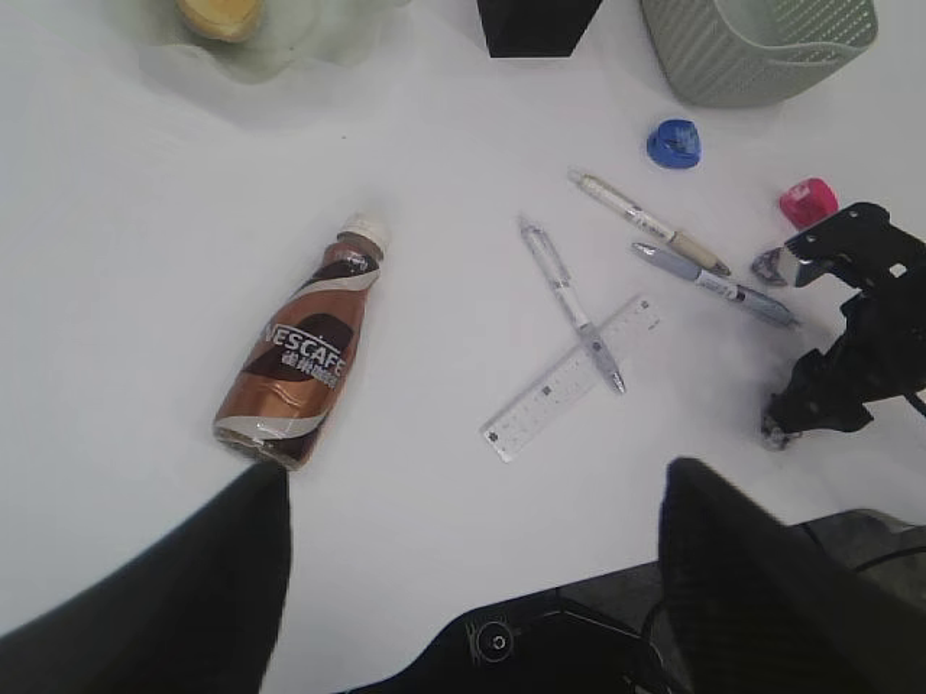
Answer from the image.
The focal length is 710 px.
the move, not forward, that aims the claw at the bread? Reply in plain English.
Shift 15.9 centimeters left and 8.4 centimeters up.
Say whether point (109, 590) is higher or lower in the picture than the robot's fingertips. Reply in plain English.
Point (109, 590) is lower in the picture.
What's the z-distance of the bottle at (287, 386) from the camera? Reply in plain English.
Looks like 39.6 centimeters.
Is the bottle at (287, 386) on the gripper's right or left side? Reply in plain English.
Easy: left.
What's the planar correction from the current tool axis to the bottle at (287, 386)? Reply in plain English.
It's 10.3 centimeters left and 10.3 centimeters down in the gripper's frame.
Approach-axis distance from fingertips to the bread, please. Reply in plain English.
About 40.6 centimeters along the axis.
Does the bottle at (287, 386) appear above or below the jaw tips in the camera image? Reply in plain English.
In the camera image, the bottle at (287, 386) is above the jaw tips.
